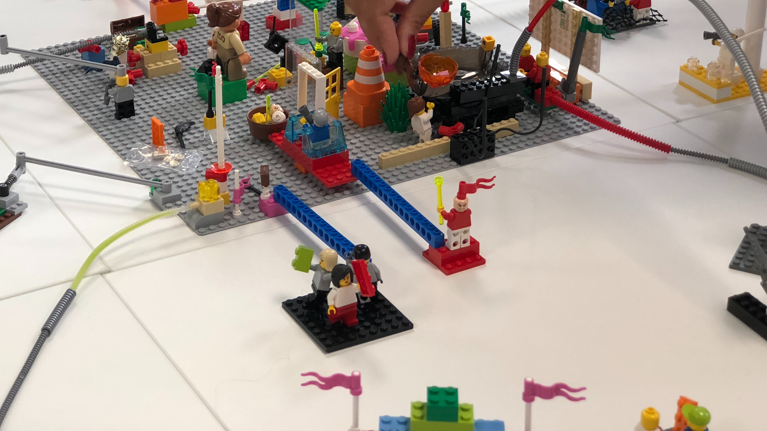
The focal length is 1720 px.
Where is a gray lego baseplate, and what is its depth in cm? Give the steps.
Pixel: (257, 152)
Edge pixels: (33, 65), (613, 118)
Span in the image = sqrt((613 - 33)^2 + (118 - 65)^2) = 582 px
Actual span ≈ 45.7 cm
Depth = focal length * actual span / span in the image = 1720 * 45.7 / 582 = 135.1 cm
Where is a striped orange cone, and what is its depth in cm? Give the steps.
Pixel: (365, 89)
Edge pixels: (361, 126), (372, 45)
Span in the image = sqrt((372 - 361)^2 + (126 - 45)^2) = 82 px
Actual span ≈ 6.4 cm
Depth = focal length * actual span / span in the image = 1720 * 6.4 / 82 = 134.2 cm
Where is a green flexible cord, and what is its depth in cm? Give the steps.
Pixel: (112, 240)
Edge pixels: (70, 284), (172, 208)
Span in the image = sqrt((172 - 70)^2 + (284 - 208)^2) = 127 px
Actual span ≈ 8.8 cm
Depth = focal length * actual span / span in the image = 1720 * 8.8 / 127 = 119.2 cm
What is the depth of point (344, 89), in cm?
139.1
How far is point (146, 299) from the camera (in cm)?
115.5
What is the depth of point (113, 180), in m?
1.27
